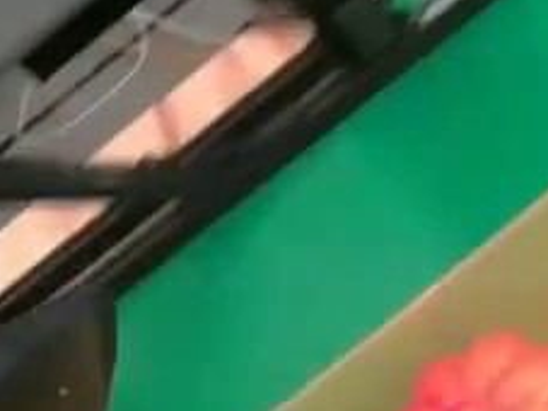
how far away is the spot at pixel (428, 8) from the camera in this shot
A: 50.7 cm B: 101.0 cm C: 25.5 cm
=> A
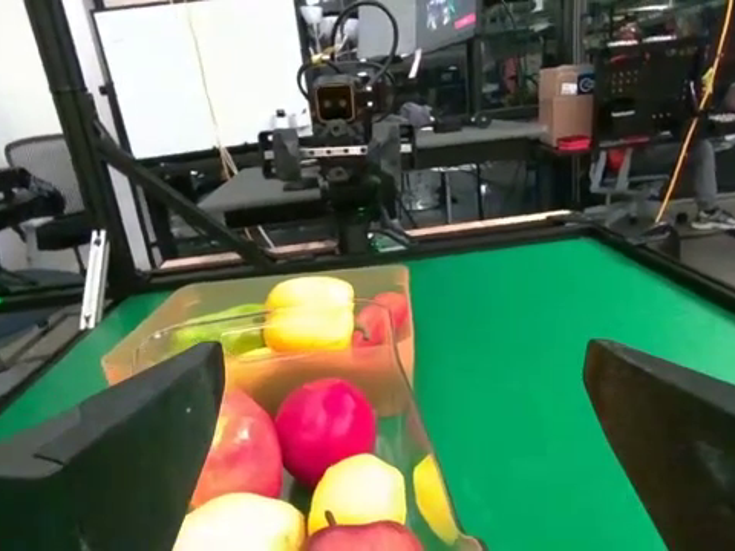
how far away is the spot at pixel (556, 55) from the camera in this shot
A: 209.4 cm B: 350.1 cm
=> B
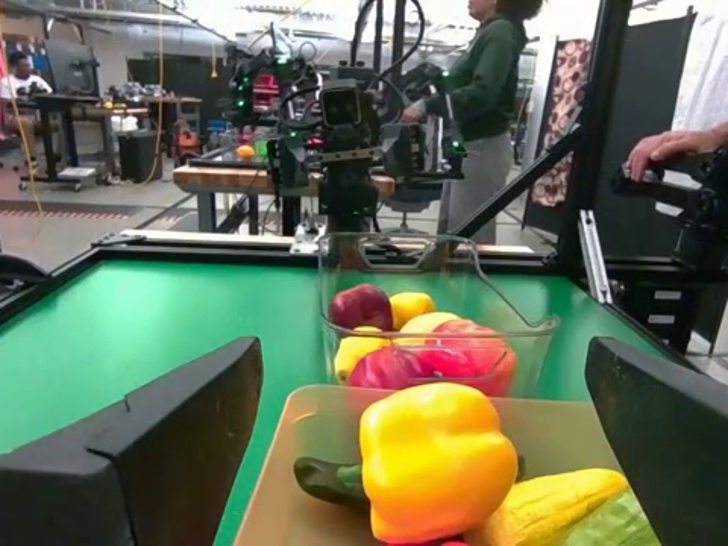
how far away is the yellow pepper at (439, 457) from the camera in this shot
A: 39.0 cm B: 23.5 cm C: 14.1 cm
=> B
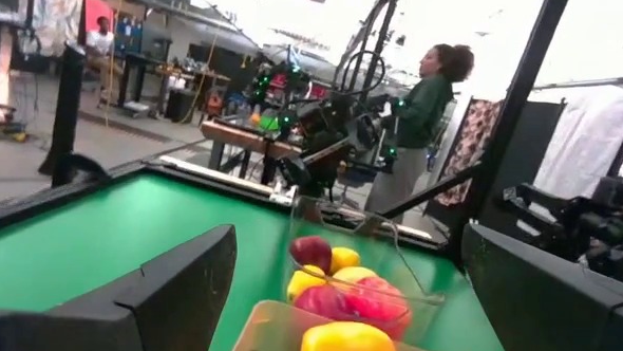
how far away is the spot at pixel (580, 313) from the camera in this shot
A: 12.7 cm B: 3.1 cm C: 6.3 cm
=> C
